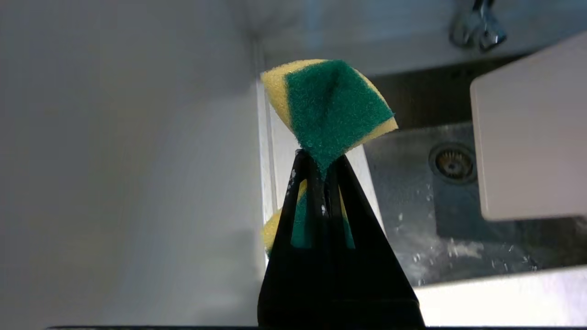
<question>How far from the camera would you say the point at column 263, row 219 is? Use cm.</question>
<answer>I'd say 45.5 centimetres.</answer>
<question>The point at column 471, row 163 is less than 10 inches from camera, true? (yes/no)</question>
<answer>No</answer>
